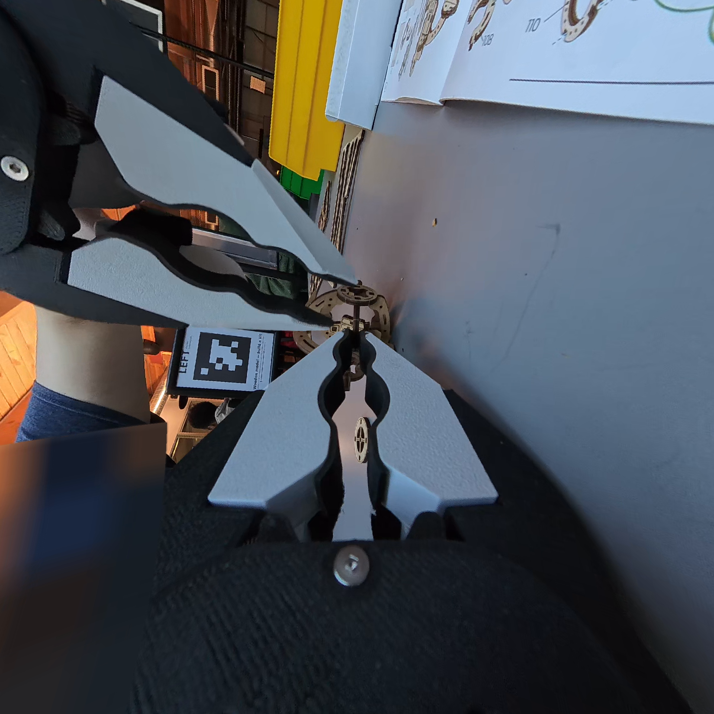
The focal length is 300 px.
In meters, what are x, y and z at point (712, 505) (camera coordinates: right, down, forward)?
(0.055, 0.023, 0.046)

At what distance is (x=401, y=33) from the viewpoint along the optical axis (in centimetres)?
22.2

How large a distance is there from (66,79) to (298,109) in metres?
0.430

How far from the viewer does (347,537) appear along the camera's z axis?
0.700 ft

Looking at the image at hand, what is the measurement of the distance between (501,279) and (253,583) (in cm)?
9.9

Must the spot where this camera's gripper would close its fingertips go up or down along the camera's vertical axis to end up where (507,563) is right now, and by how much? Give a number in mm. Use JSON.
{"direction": "down", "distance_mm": 48}

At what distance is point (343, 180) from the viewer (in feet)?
1.231

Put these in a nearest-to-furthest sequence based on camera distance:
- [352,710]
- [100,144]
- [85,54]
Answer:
[352,710], [85,54], [100,144]

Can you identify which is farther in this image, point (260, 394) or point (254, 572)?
point (260, 394)

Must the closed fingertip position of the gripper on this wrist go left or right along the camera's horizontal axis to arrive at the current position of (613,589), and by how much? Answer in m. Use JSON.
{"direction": "right", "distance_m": 0.050}

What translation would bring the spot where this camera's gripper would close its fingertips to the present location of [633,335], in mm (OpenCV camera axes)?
(56, 9, -94)

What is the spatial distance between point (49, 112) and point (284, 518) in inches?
4.87

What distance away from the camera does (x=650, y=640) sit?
0.051m

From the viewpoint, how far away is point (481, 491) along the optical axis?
66 millimetres

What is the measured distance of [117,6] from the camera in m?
1.675

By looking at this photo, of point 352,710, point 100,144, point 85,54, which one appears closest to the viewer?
point 352,710

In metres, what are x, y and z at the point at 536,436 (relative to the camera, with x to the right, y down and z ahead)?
(0.046, 0.020, 0.077)

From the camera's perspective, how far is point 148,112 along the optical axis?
87mm

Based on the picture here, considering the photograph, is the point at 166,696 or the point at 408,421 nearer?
the point at 166,696

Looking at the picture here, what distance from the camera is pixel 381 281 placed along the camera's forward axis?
20.6 centimetres

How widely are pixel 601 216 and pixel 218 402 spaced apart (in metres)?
2.601

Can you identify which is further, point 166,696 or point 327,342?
point 327,342

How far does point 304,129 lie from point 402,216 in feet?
1.178

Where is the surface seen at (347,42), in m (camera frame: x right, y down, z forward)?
(-0.012, -0.384, 0.365)

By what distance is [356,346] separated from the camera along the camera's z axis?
0.143m

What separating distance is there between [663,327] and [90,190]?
17.5cm

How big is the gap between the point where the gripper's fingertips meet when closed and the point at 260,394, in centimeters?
7.1
